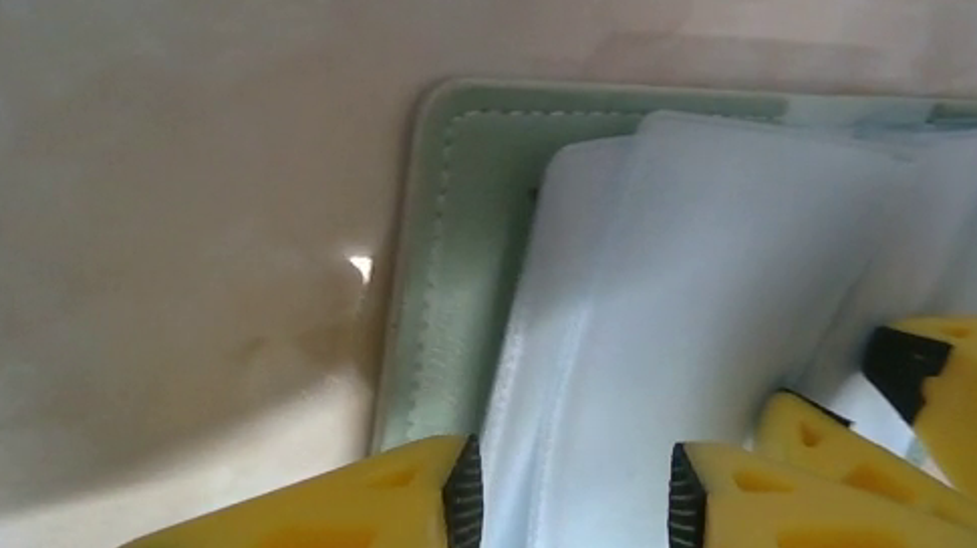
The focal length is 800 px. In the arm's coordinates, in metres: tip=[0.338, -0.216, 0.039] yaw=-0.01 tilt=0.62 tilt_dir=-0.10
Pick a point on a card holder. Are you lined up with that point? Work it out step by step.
Card holder: at (466, 283)
Spot straight below the gripper: (490, 378)
Error right in the image ≈ -0.002 m
Error up in the image ≈ 0.016 m
Image right, in the arm's axes = (cos(yaw), sin(yaw)) = (cos(-0.01), sin(-0.01)) = (1.000, -0.010)
Image up, in the arm's axes = (-sin(yaw), cos(yaw)) = (0.010, 1.000)
Move = error right * image right + error up * image up = -0.002 * (1.000, -0.010) + 0.016 * (0.010, 1.000) = (-0.002, 0.016) m
Target = tip + move = (0.338, -0.216) + (-0.002, 0.016) = (0.336, -0.200) m
Length of the move = sqrt((-0.002)^2 + 0.016^2) = 0.016 m
Lined up (within 0.02 m)? 0.016 < 0.02, so yes
